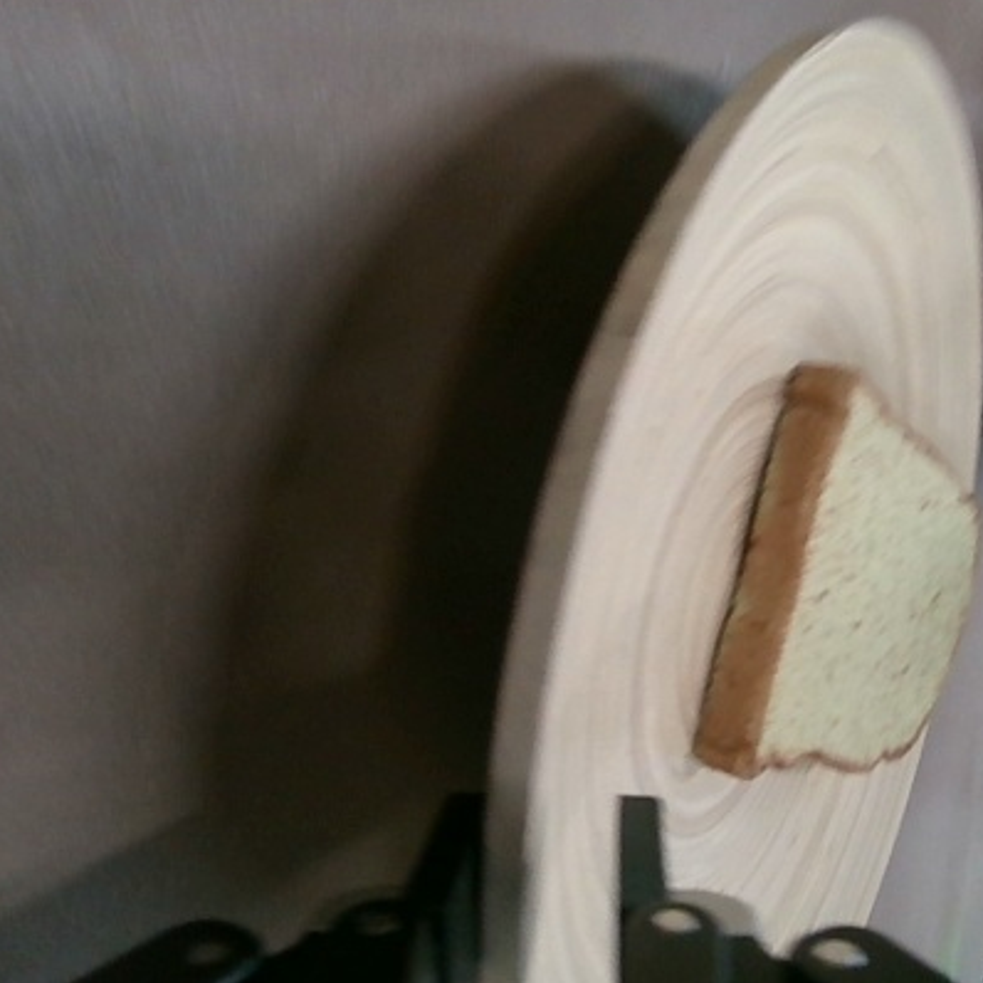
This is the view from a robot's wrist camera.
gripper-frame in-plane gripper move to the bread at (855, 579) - Right by 3.2 inches / up by 1.4 inches.
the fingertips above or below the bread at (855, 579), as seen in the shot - Below.
